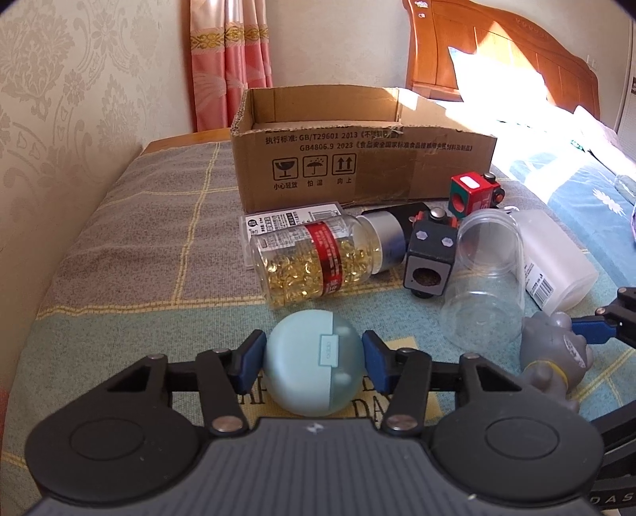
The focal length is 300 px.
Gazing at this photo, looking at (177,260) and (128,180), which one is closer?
(177,260)

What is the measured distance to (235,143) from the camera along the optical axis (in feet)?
0.669

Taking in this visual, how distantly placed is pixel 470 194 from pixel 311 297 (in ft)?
0.505

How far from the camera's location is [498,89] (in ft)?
3.426

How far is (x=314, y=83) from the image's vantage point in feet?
4.076

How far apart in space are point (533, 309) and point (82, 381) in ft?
1.050

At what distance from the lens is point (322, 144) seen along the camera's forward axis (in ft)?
0.714

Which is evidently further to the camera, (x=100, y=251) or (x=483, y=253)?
(x=100, y=251)

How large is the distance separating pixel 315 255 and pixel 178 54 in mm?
770

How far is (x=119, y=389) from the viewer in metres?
0.070

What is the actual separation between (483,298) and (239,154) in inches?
7.59

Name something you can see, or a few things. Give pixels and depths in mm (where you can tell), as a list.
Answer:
- wooden headboard (517, 52): 1025 mm
- round pale blue-green case (302, 365): 120 mm
- red toy engine (473, 195): 212 mm
- open cardboard box (358, 159): 232 mm
- clear jar (485, 278)
- white plastic container (557, 258): 166 mm

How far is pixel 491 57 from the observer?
1.039 meters

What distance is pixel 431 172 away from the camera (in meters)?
0.251

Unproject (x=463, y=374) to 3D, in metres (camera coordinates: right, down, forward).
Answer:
(0.047, 0.034, 0.080)

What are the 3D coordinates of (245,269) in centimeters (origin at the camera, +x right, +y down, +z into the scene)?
(-5.0, 0.2, 21.1)

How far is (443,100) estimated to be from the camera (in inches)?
45.95

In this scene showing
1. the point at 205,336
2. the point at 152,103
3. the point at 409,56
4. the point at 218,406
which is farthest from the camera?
the point at 409,56
